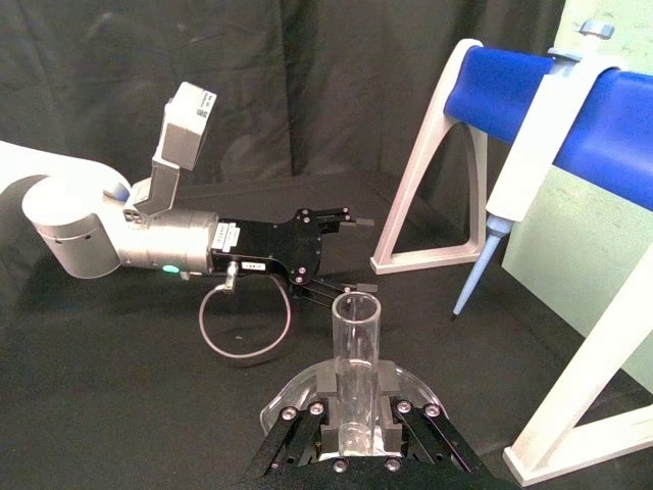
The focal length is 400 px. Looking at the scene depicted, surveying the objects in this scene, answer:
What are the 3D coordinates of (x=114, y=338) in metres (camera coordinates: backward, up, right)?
(-0.414, -0.096, -0.219)

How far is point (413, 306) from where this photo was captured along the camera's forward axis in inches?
18.64

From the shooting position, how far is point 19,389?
359 millimetres

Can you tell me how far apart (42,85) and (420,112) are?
648 millimetres

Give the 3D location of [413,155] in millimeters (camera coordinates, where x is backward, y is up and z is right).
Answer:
(-462, 104, 101)

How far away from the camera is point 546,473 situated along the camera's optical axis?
0.966 ft

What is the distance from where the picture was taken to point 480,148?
18.27 inches

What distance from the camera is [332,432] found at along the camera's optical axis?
5.21 inches

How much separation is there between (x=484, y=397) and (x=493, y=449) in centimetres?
5.2

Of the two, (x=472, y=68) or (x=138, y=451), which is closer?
(x=138, y=451)

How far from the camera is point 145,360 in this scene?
39.0 centimetres

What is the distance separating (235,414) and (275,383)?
0.05m

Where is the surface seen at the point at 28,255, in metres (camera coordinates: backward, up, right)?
(-0.535, -0.013, -0.400)

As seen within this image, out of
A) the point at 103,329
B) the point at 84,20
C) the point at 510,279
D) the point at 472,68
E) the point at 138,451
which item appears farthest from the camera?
the point at 84,20

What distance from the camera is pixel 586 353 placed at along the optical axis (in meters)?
0.25

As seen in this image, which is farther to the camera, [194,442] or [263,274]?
[263,274]

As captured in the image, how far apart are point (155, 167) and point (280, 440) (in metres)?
0.22

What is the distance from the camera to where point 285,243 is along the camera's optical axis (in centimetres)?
36.5

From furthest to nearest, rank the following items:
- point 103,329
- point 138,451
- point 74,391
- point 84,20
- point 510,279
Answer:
point 84,20 → point 510,279 → point 103,329 → point 74,391 → point 138,451

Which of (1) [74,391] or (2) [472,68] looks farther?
(2) [472,68]

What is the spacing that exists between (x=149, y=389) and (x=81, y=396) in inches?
2.31

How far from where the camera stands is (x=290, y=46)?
67.5 centimetres

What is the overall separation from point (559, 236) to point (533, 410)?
546 millimetres
